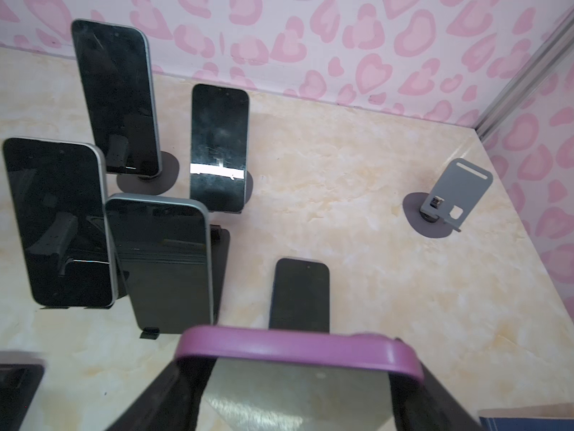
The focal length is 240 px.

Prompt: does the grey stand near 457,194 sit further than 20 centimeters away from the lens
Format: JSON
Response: {"answer": true}

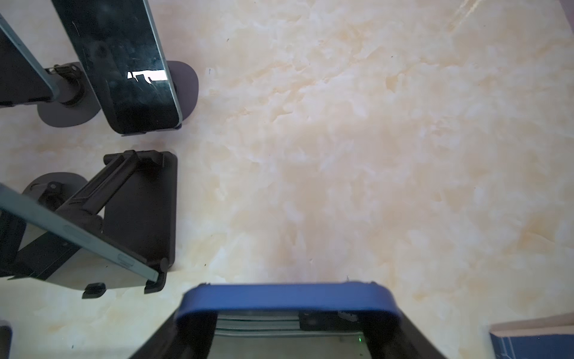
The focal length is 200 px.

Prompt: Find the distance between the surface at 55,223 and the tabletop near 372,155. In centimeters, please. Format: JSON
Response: {"answer_cm": 25.0}

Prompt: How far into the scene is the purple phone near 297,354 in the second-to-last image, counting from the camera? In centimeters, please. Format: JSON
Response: {"answer_cm": 6.3}

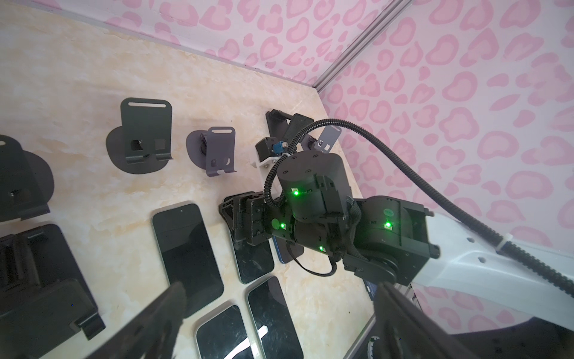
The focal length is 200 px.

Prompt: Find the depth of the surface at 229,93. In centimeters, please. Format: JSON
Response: {"answer_cm": 49.8}

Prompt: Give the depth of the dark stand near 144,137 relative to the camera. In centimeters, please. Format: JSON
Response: {"answer_cm": 27.5}

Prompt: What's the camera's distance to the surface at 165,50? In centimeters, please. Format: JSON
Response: {"answer_cm": 42.9}

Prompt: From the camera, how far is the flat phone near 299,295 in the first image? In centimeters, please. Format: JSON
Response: {"answer_cm": 29.4}

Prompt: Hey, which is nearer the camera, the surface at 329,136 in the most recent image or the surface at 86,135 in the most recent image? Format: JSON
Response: {"answer": "surface at 86,135 in the most recent image"}

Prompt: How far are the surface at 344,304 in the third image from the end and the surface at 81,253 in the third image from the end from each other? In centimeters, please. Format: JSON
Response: {"answer_cm": 28.3}

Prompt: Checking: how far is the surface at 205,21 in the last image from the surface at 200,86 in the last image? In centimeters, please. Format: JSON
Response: {"answer_cm": 14.2}

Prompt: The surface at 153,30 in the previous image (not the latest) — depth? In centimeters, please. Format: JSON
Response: {"answer_cm": 17.3}

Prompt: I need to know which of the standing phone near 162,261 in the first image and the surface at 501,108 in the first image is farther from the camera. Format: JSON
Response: {"answer": "surface at 501,108 in the first image"}

